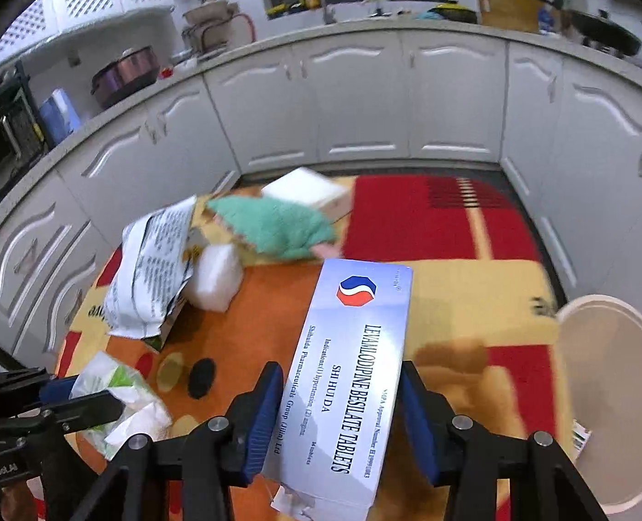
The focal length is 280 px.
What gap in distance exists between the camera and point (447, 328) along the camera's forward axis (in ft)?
0.602

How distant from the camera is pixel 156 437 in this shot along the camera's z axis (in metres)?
0.095

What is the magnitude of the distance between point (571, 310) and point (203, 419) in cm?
38.5

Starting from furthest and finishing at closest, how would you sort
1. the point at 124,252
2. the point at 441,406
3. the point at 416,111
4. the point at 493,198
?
1. the point at 416,111
2. the point at 493,198
3. the point at 124,252
4. the point at 441,406

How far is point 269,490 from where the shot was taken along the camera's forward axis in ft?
0.425

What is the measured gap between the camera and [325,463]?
7.7cm

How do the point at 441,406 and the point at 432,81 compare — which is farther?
the point at 432,81

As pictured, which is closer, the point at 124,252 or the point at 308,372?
the point at 308,372

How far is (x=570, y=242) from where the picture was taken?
59.7cm

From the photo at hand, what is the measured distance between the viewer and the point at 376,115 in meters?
1.180

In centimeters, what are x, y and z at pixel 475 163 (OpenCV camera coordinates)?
(77.1, -52.1, 122.4)

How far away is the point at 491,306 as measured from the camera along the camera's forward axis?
0.610 feet

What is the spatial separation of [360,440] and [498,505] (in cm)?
12.0

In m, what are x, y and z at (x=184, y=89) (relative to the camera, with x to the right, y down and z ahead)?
(-0.617, -0.803, 1.006)

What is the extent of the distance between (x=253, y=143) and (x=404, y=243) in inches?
54.02

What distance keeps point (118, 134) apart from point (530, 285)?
1.112 m

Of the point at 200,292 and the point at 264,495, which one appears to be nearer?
the point at 264,495

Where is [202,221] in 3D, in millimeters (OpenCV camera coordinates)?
(-162, -57, 364)

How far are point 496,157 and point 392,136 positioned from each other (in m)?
0.540

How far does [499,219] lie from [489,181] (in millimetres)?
1145

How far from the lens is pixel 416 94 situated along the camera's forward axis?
41.48 inches

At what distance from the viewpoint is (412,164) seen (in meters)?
1.331

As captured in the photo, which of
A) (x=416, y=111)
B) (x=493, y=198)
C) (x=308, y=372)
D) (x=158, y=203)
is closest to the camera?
(x=308, y=372)
